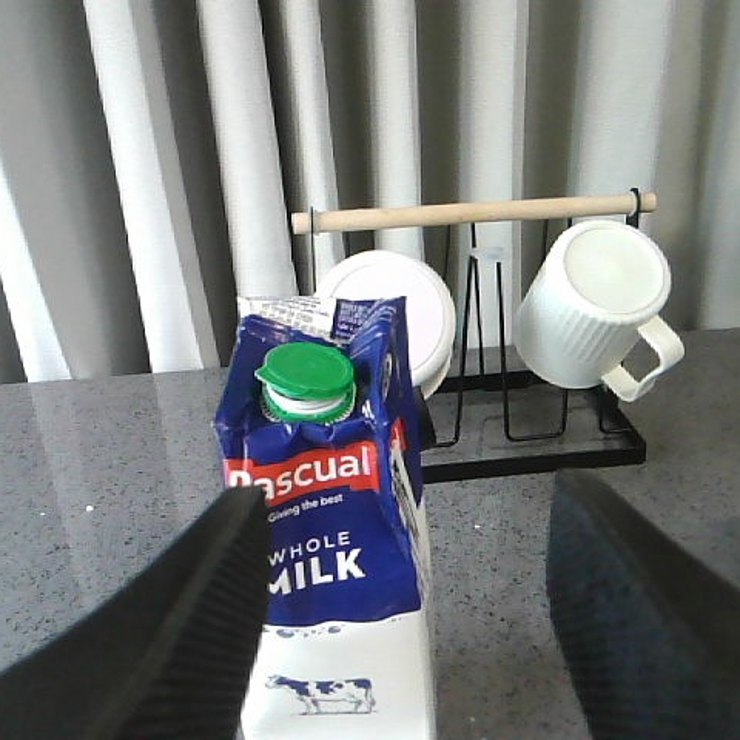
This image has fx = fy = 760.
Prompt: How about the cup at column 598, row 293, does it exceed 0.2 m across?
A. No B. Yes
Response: A

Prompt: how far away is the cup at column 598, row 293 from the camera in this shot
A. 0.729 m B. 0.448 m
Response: B

